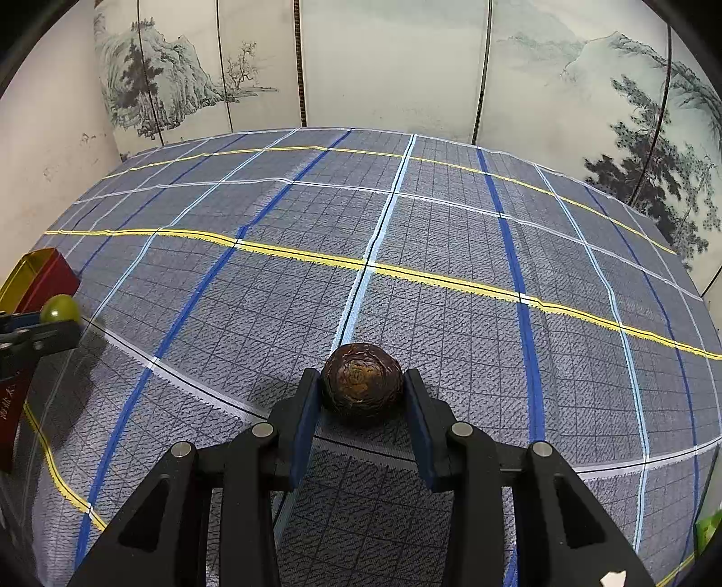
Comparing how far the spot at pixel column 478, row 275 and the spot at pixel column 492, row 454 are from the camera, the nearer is the spot at pixel column 492, row 454.
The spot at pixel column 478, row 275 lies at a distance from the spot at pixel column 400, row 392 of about 106mm.
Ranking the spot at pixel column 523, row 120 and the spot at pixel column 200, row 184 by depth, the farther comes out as the spot at pixel column 523, row 120.
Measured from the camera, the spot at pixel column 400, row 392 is 108mm away.
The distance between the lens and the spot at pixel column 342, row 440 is 110mm.
